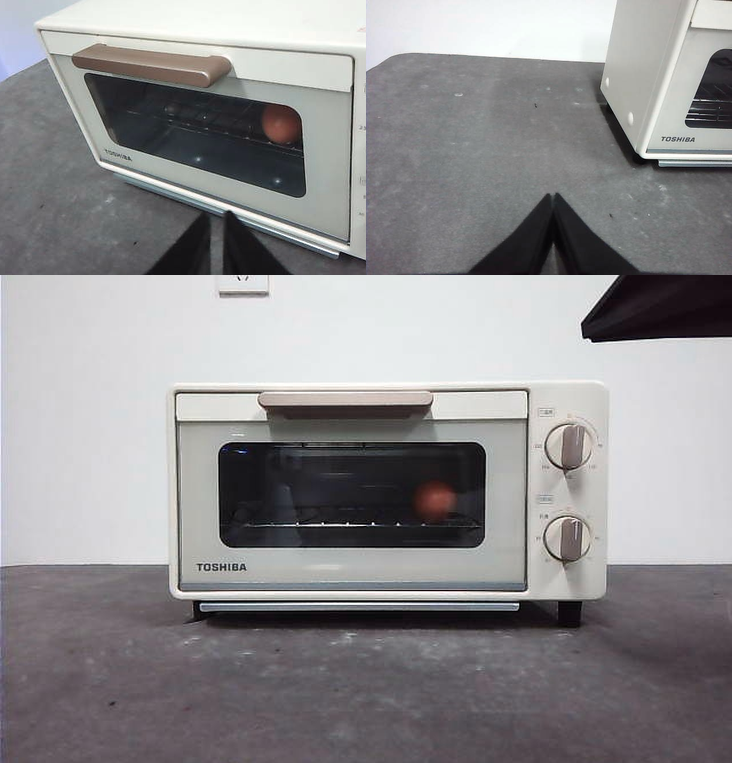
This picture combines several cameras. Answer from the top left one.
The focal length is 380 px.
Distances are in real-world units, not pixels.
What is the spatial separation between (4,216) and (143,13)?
30.6cm

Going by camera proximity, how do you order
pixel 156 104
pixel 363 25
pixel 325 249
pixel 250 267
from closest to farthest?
pixel 250 267 < pixel 363 25 < pixel 325 249 < pixel 156 104

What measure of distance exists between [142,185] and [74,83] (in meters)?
0.135

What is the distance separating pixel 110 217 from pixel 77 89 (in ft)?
0.471

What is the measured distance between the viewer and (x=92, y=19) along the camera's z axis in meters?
0.332

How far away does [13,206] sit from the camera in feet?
1.592

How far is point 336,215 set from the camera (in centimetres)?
28.4

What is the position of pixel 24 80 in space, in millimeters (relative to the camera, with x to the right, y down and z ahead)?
(-327, -118, 821)

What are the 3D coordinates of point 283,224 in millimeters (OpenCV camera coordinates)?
(88, 77, 331)

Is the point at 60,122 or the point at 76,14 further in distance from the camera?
the point at 60,122

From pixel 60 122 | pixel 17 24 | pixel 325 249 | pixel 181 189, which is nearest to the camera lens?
pixel 325 249

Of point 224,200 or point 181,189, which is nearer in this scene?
point 224,200

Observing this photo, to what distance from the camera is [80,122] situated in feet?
1.410

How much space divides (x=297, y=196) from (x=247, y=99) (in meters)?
0.090

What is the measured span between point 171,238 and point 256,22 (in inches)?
9.15

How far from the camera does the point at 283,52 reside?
226 millimetres

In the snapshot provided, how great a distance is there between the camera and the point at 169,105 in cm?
50.6

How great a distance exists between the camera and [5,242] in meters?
0.437

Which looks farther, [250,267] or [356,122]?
[356,122]

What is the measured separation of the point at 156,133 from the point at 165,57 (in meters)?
0.233

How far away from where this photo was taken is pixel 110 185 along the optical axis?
0.477 m

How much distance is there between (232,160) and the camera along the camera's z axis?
429 mm

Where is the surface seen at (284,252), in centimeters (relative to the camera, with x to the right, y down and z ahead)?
(9.2, 10.5, 34.3)
